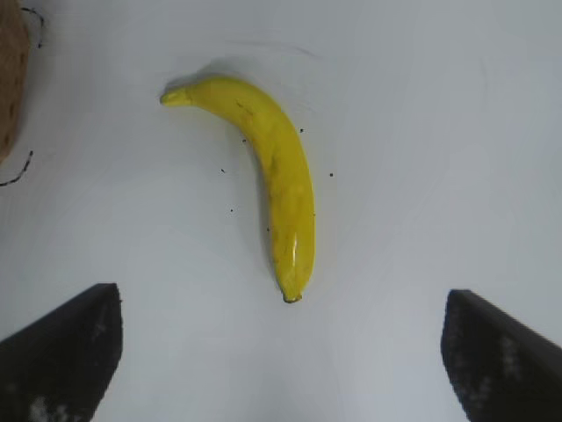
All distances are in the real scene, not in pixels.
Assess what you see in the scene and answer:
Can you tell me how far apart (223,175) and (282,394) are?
0.578 feet

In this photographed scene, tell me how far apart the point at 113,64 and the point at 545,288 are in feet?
1.278

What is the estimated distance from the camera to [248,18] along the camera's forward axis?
0.375 meters

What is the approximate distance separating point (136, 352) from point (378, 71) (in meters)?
0.295

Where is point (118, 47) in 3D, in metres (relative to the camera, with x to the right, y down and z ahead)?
(-0.134, -0.125, 0.369)

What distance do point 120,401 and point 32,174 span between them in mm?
189

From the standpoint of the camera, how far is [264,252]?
0.357 metres

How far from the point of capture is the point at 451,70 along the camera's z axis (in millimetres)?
376

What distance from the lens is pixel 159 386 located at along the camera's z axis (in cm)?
34.7

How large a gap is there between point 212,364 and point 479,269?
223 mm

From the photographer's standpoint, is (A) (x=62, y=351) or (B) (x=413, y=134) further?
(B) (x=413, y=134)

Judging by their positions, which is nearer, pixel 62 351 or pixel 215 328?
pixel 62 351

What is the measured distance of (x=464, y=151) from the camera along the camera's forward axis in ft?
1.211

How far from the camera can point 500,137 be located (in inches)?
14.61

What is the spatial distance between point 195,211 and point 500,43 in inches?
11.35

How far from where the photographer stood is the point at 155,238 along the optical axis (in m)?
0.356

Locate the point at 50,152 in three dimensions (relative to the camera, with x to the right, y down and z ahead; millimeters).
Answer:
(-185, -39, 360)

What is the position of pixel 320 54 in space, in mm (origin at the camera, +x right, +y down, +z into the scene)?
(31, -121, 374)

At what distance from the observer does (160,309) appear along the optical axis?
0.352m

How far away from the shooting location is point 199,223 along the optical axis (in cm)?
35.8
